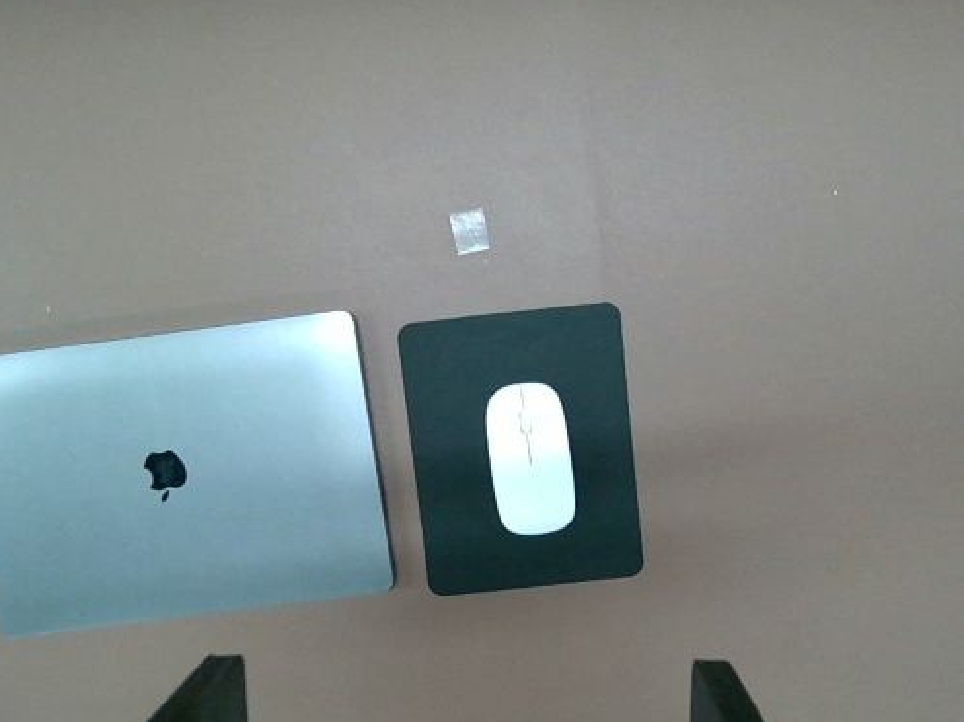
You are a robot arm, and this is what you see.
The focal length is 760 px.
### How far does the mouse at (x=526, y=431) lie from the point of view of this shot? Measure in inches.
21.9 in

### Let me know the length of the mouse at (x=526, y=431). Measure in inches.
4.4 in

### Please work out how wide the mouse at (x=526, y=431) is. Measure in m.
0.060 m

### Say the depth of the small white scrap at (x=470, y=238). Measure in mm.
541 mm

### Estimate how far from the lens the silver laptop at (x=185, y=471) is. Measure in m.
0.552 m

